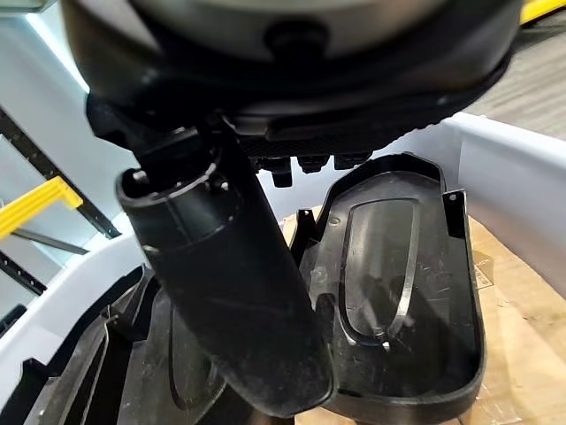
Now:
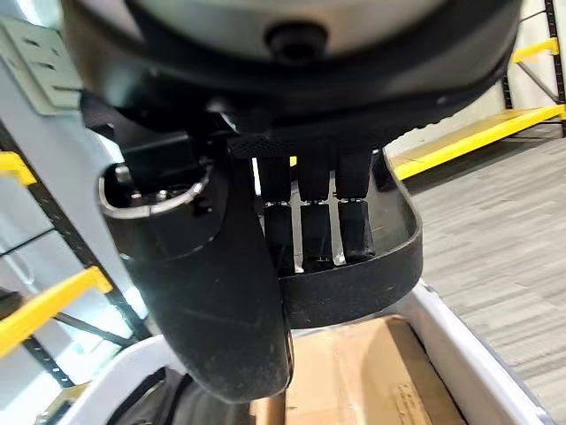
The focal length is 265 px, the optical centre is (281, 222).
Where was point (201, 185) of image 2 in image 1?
moved
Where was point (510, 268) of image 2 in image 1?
hidden
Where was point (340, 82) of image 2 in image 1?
on the gripper
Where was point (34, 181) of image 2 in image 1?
out of view
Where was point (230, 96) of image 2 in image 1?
on the gripper
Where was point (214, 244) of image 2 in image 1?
on the gripper
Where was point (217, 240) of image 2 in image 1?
on the gripper
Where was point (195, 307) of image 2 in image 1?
on the gripper
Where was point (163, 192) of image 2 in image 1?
moved
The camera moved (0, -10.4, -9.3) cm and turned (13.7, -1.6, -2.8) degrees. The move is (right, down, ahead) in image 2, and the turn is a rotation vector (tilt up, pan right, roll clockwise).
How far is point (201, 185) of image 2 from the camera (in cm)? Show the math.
Same point in image 1: it moved, so can't triangulate
Depth by eye ≈ 5.6 cm
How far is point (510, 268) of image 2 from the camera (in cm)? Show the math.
Same point in image 1: hidden, so can't triangulate
Depth by eye ≈ 84.1 cm
